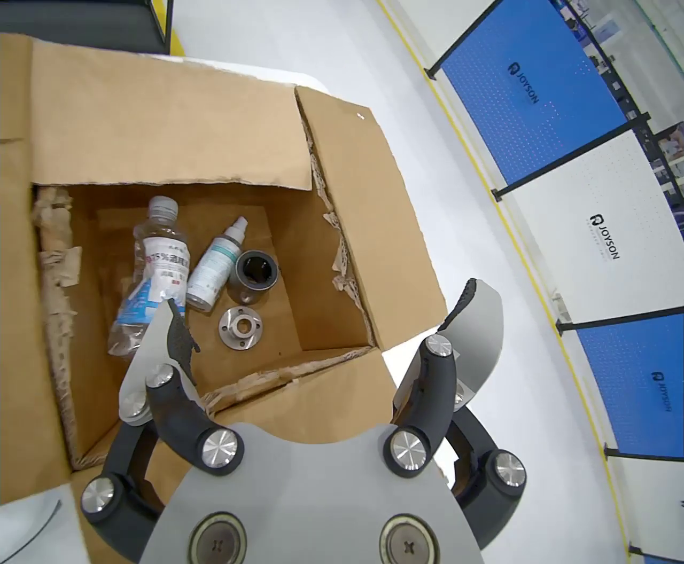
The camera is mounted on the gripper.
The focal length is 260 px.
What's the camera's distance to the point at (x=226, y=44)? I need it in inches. Its depth is about 52.8 inches.
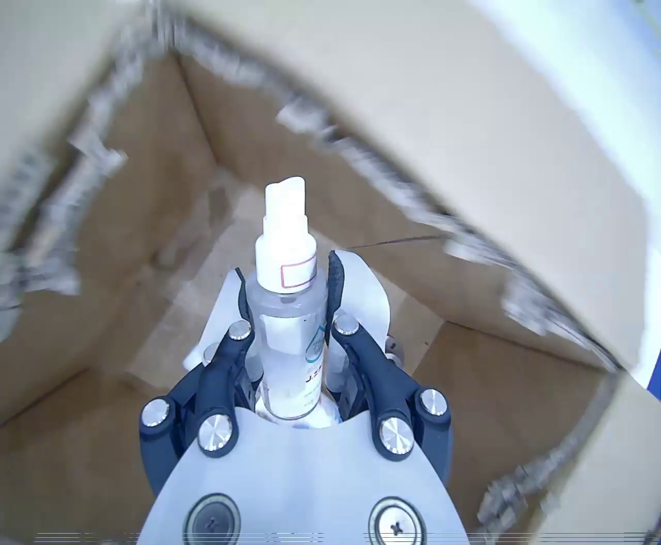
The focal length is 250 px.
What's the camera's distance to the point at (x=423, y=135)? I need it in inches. Its depth is about 4.0 inches.
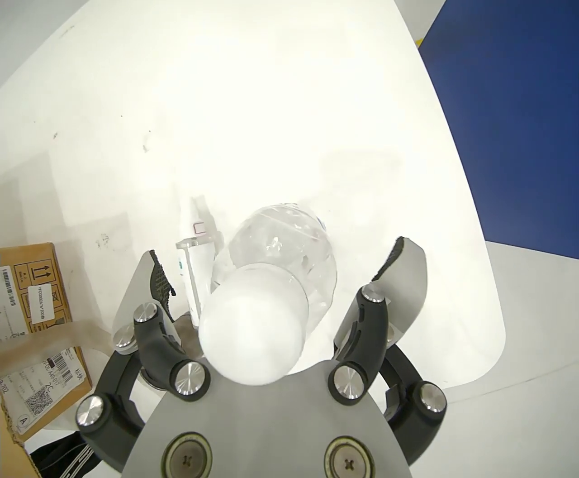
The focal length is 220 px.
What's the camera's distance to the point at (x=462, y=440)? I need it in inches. Its depth is about 33.5 inches.
